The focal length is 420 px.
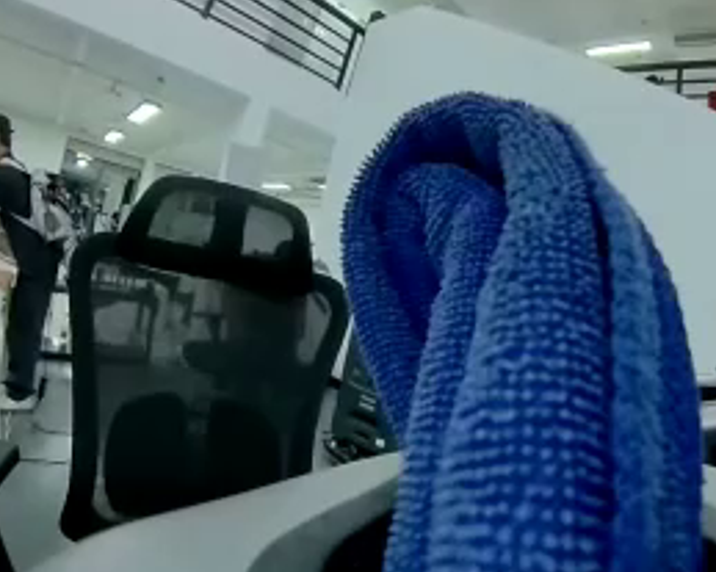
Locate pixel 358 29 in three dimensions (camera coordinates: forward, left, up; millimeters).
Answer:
(4178, 153, 2766)

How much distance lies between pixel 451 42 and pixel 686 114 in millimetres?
2072

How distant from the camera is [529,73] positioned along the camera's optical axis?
250.0cm

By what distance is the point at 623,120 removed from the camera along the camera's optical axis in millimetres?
1975

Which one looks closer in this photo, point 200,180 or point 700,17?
point 200,180

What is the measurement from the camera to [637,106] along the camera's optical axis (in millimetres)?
1912

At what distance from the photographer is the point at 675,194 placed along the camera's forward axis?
5.670ft

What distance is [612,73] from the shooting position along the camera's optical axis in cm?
203.9

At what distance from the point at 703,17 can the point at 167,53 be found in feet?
23.365

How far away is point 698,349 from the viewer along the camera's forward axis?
1602 mm

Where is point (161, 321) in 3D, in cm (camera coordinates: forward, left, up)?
(77.5, 35.2, -6.6)

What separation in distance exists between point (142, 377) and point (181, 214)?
28.8 cm

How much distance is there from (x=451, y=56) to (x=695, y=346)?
111.61 inches

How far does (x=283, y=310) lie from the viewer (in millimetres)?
856

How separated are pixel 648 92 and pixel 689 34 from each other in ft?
16.753

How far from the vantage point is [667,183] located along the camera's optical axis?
176.6cm

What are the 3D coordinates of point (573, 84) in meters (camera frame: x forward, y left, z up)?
(2.240, -1.320, 1.325)

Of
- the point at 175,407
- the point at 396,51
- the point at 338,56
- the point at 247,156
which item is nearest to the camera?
the point at 175,407

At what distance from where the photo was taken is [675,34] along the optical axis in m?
4.614

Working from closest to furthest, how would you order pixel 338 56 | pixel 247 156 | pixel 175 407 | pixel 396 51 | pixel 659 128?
pixel 175 407, pixel 659 128, pixel 247 156, pixel 396 51, pixel 338 56

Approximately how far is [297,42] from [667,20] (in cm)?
570.9

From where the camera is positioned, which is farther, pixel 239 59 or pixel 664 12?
pixel 664 12

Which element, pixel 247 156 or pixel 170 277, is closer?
pixel 170 277
